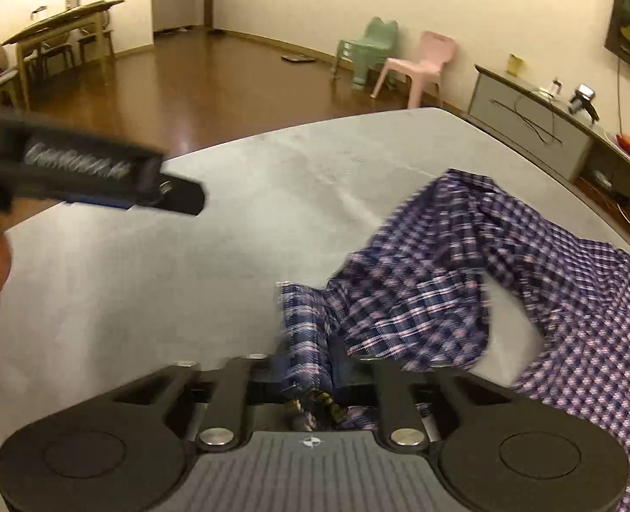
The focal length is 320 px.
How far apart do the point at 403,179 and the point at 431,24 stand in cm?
216.4

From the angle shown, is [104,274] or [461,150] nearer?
[104,274]

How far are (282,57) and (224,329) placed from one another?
287.1cm

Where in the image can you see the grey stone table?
[163, 299]

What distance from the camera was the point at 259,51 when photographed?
257.7cm

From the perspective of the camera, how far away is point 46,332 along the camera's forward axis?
11.4 cm

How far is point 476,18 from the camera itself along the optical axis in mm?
1362

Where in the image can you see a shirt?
(467, 279)

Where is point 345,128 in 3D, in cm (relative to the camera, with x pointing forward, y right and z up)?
(26.8, 2.7, 11.2)

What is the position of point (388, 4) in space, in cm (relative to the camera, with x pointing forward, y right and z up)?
(179.5, 53.2, 184.0)

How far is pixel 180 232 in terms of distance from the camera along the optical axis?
0.166 metres

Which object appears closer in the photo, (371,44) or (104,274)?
(104,274)

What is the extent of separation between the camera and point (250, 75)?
2.039 metres

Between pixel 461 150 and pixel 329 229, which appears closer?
pixel 329 229

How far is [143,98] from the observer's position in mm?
1778

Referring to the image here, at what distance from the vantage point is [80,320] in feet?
0.400

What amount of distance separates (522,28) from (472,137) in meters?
1.729

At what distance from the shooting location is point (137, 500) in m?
0.038

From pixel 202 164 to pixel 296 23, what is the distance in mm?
3330
